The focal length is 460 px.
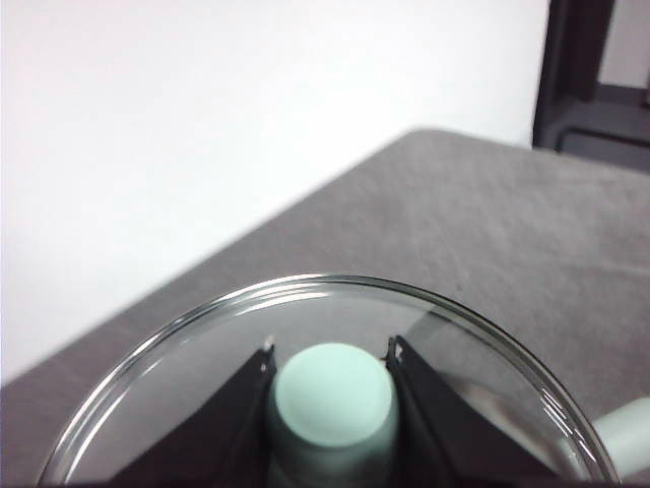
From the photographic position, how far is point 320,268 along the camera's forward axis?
56.5cm

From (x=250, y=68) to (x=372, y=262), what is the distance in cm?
27.9

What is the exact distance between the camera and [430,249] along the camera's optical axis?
0.579 meters

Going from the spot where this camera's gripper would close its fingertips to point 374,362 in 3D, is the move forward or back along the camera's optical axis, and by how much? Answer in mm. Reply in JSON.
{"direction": "back", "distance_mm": 18}

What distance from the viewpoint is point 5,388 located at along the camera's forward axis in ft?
1.496

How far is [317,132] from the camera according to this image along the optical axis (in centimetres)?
69.0

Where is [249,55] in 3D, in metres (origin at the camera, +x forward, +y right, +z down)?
(0.553, -0.100, -0.226)

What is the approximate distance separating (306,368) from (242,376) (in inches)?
0.56

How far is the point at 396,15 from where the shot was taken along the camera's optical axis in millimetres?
732

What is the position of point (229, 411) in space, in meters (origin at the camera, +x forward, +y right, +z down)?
(0.085, -0.019, 0.031)

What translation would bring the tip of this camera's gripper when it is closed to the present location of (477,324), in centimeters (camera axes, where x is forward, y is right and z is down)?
(5.3, 5.4, 0.1)

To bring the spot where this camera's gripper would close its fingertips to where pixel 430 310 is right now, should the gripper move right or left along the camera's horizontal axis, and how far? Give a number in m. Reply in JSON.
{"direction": "right", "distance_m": 0.038}

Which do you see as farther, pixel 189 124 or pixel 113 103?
pixel 189 124

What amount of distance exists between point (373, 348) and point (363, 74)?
620mm

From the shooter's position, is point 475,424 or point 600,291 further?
point 600,291

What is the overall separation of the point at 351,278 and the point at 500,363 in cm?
6.5

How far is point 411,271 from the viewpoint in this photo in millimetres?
547

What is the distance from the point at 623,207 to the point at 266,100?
49.2 cm

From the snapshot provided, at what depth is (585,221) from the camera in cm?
60.1

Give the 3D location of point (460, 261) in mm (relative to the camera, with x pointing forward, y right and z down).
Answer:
(555, 154, 21)

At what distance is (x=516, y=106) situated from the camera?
3.930 ft

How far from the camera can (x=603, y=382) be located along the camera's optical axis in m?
0.404

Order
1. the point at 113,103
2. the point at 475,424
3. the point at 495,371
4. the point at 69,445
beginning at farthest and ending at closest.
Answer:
the point at 113,103 → the point at 495,371 → the point at 69,445 → the point at 475,424

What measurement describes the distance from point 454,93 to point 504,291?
57.3 cm

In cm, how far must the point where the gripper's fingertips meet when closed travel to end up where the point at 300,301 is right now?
6.6

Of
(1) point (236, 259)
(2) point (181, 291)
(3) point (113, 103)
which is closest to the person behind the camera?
(3) point (113, 103)

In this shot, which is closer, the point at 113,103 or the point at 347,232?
the point at 113,103
